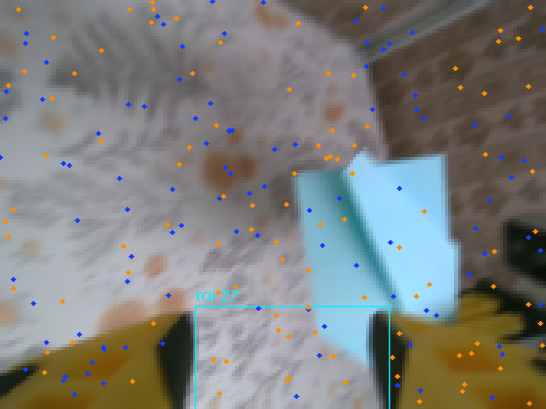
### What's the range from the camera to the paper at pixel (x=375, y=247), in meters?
~0.194 m

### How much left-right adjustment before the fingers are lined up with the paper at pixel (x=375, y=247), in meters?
Right: 0.056 m

